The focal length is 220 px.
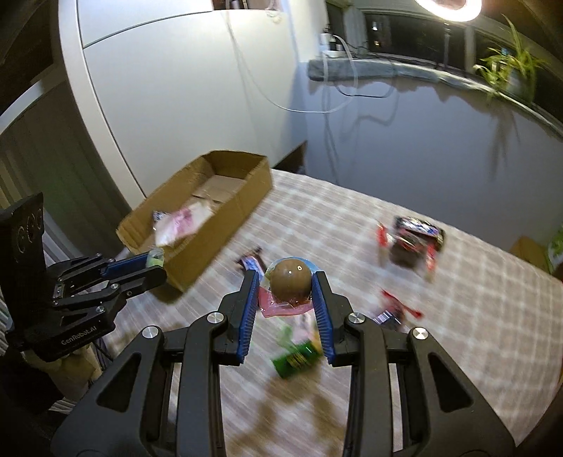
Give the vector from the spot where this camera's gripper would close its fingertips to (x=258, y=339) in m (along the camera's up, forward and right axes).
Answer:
(-0.091, 0.081, -0.027)

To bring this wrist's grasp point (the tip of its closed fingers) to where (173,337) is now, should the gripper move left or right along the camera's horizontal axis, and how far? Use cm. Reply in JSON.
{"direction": "left", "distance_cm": 4.4}

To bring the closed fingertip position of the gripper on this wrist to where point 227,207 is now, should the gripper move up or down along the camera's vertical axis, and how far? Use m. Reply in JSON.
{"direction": "up", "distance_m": 0.056}

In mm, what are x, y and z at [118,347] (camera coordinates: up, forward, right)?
(-180, 203, -235)

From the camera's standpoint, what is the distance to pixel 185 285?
263 mm

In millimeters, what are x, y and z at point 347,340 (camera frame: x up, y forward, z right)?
(-44, 70, 24)

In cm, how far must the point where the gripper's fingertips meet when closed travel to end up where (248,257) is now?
14.8

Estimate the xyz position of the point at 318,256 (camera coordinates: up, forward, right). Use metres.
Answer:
(-0.045, 0.278, 0.048)

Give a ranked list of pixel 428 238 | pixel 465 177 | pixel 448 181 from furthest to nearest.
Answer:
pixel 448 181
pixel 465 177
pixel 428 238

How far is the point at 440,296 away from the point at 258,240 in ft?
0.86

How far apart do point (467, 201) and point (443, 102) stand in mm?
351

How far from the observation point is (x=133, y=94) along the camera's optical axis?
27.8 cm

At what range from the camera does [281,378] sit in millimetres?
175

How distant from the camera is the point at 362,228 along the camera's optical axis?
0.30 meters

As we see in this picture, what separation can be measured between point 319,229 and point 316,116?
58.0 centimetres

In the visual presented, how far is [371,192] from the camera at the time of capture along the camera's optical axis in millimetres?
802

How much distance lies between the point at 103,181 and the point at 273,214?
412 mm

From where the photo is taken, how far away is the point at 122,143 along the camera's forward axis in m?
0.30

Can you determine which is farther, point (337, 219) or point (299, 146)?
point (299, 146)

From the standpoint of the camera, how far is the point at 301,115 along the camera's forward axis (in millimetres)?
735

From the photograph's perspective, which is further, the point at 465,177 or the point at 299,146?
the point at 299,146

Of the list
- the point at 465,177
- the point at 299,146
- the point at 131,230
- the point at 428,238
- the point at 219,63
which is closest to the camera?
the point at 428,238

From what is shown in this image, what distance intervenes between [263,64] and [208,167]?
1.153 ft

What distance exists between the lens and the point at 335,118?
692mm

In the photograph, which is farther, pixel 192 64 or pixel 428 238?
pixel 192 64

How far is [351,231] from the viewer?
0.30m

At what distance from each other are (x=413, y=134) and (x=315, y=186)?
448 mm
